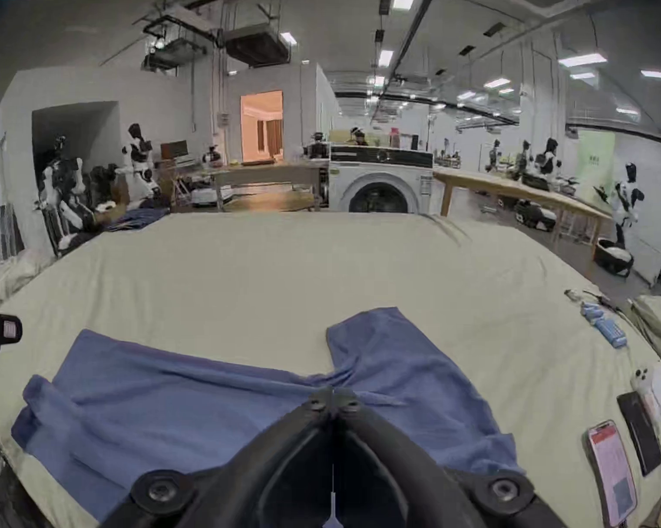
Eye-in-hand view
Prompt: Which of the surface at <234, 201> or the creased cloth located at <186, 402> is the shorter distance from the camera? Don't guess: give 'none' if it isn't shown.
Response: creased cloth located at <186, 402>

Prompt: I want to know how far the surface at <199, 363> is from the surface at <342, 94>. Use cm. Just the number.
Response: 872.0

